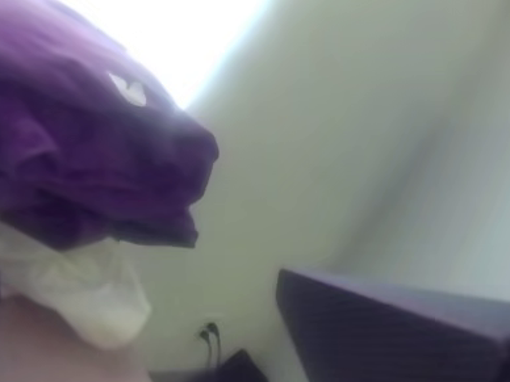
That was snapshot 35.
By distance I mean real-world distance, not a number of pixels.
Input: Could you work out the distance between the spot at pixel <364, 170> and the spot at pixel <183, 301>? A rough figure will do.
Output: 25 in
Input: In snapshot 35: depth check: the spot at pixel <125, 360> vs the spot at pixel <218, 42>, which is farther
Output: The spot at pixel <218, 42>
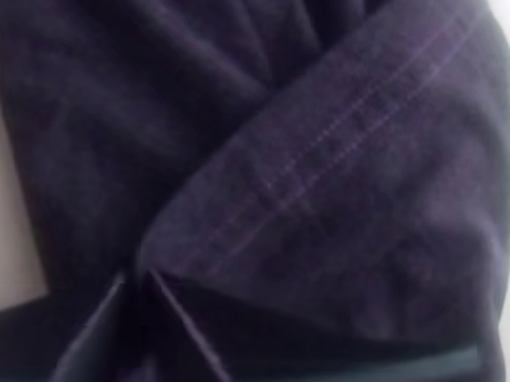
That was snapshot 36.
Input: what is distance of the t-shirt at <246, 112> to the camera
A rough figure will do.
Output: 5 in
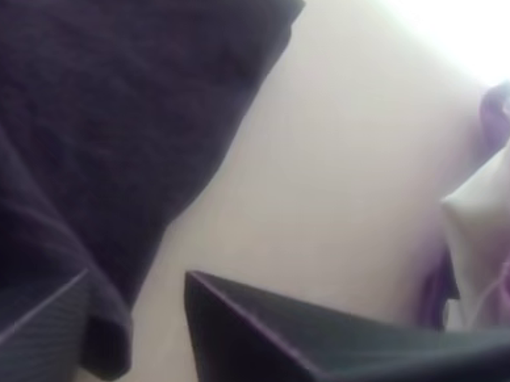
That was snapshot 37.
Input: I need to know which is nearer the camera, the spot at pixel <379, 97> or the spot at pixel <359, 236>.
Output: The spot at pixel <359, 236>
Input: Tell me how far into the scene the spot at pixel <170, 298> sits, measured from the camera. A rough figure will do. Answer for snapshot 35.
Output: 46 in
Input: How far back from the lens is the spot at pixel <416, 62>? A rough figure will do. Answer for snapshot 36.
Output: 5 in
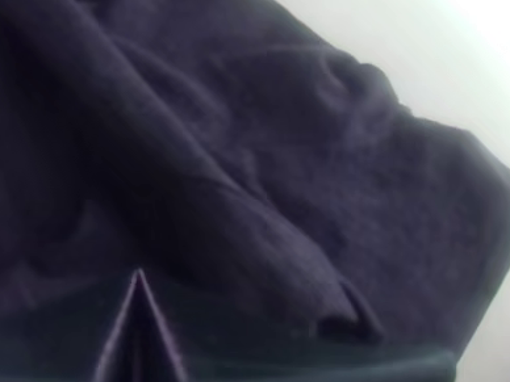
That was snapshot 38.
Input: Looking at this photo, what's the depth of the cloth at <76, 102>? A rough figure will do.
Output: 6 in
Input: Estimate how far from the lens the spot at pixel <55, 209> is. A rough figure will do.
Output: 7 in
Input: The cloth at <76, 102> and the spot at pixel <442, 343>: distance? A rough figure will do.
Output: 9 in
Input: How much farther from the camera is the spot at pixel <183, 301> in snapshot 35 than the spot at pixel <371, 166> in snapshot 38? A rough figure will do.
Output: 39 in
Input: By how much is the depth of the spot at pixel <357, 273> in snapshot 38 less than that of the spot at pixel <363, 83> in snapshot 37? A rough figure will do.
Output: 2 in
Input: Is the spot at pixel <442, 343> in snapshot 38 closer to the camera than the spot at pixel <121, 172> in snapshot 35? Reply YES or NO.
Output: YES
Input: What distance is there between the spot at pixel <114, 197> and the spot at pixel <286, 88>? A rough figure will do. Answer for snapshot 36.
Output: 2 in
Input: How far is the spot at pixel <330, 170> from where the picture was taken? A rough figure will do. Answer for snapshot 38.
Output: 8 in
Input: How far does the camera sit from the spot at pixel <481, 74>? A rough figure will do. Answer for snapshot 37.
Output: 13 in
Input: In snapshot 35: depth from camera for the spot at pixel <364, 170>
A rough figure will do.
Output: 52 in
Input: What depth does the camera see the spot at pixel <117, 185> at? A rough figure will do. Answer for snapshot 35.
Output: 11 in
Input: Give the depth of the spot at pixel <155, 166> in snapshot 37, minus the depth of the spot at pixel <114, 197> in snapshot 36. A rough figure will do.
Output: 2 in
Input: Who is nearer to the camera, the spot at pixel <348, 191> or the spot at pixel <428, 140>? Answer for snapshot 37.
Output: The spot at pixel <348, 191>
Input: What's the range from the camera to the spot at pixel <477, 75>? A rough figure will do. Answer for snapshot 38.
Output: 11 in
